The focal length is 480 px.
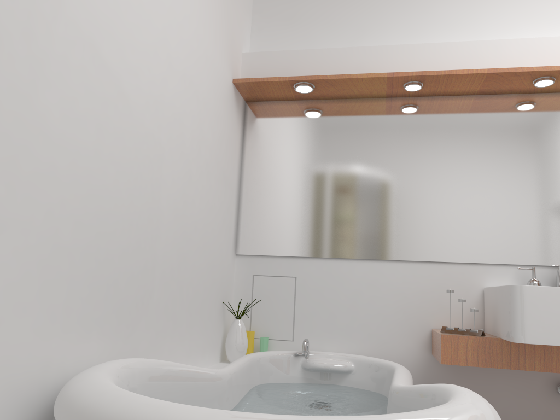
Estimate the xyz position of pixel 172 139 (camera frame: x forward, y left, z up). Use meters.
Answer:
(1.83, 0.41, 0.27)

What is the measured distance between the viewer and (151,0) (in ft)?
5.42

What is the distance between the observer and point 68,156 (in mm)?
1226

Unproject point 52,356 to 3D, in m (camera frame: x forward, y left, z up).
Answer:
(1.18, 0.55, -0.35)

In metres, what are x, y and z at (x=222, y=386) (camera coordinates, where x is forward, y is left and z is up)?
(1.65, 0.19, -0.60)

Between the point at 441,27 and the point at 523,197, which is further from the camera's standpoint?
the point at 441,27

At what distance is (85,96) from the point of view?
129 centimetres

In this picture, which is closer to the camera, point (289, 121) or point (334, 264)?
point (334, 264)

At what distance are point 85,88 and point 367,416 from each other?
1057 millimetres

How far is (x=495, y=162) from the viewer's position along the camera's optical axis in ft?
8.14

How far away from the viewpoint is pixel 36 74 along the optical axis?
3.63 ft

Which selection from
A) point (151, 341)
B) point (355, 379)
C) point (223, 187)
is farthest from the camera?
point (223, 187)

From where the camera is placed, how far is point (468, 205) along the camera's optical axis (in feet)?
8.09

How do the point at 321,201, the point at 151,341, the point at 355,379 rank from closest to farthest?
the point at 151,341, the point at 355,379, the point at 321,201

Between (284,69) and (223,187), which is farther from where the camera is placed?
(284,69)

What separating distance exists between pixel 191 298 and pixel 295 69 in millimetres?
1367

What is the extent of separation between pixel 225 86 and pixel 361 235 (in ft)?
3.40

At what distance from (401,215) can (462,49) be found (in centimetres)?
90

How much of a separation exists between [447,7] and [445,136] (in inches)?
29.5

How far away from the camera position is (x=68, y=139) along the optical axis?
4.01 ft

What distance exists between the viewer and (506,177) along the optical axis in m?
2.46

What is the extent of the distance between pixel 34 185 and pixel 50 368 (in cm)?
44

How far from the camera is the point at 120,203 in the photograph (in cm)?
147
